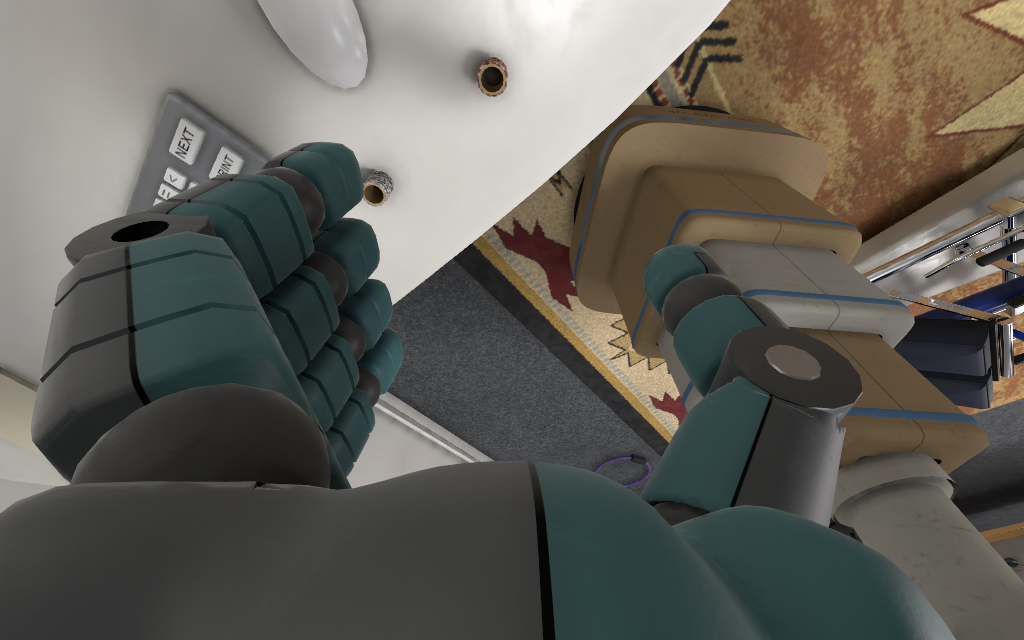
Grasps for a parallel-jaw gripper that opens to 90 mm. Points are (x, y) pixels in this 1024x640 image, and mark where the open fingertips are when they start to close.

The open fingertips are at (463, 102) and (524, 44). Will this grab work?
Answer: Yes

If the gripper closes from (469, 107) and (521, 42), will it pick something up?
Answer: Yes

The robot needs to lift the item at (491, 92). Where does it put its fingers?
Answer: [[464, 67], [520, 81]]

